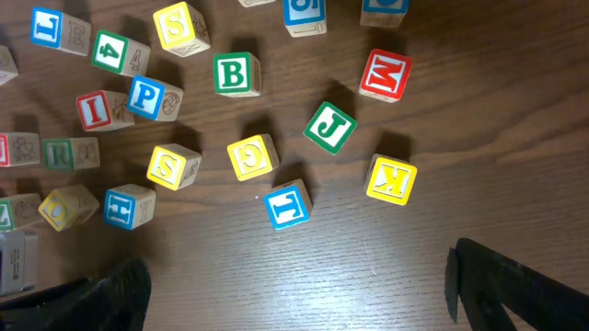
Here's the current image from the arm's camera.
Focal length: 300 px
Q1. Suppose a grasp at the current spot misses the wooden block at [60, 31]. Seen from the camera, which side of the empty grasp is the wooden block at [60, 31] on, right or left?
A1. left

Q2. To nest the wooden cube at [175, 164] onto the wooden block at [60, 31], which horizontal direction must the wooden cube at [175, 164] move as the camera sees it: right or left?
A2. left

